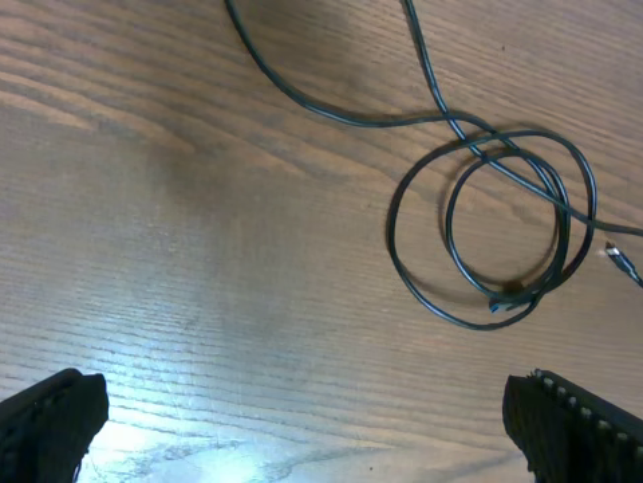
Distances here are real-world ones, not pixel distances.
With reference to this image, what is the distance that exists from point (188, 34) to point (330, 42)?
9.5cm

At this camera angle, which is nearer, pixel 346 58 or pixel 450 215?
pixel 346 58

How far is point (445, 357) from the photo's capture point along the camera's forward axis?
12.85 inches

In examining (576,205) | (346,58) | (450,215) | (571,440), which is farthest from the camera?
(576,205)

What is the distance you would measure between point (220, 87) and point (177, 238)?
0.330 ft

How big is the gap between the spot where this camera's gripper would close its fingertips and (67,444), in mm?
47

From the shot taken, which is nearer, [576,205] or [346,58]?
[346,58]

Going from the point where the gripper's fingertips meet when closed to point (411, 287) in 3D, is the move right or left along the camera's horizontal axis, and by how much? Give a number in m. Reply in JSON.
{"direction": "right", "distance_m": 0.068}

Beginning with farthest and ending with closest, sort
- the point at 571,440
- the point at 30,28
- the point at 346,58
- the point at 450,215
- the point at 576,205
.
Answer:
the point at 576,205, the point at 450,215, the point at 346,58, the point at 30,28, the point at 571,440

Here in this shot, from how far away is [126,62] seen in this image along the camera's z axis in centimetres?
26.3

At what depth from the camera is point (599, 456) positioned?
0.230 feet

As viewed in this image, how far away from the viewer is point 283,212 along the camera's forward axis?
0.291 meters

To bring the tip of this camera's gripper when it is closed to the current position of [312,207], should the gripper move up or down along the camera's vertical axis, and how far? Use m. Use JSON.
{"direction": "up", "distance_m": 0.057}

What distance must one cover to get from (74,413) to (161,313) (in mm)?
194

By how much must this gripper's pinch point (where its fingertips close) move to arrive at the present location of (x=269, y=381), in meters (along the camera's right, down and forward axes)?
(-0.031, 0.060, 0.194)

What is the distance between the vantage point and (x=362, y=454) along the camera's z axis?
12.14 inches

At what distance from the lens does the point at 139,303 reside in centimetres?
26.6

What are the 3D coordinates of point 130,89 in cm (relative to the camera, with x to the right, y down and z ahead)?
(-11.8, -9.4, 26.3)

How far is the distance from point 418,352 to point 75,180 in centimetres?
25.6

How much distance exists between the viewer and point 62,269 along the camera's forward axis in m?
0.253

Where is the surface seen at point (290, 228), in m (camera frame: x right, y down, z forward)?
(-0.021, -0.009, 0.292)

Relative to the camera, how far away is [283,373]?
0.292 metres

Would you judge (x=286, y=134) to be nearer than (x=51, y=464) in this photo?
No

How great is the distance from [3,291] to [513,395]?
0.889 ft

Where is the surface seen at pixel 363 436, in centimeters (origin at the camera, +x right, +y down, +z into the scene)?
(3.0, 13.8, 30.8)

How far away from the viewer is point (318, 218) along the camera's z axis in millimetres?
298

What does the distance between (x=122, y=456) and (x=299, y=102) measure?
253 mm
